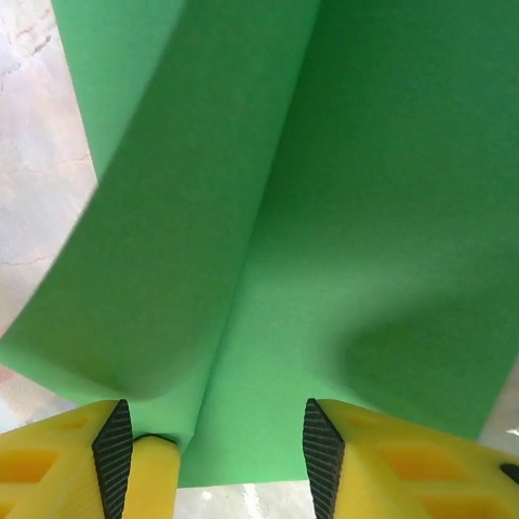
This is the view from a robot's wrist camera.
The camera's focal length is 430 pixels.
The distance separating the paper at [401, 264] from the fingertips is 51 mm.
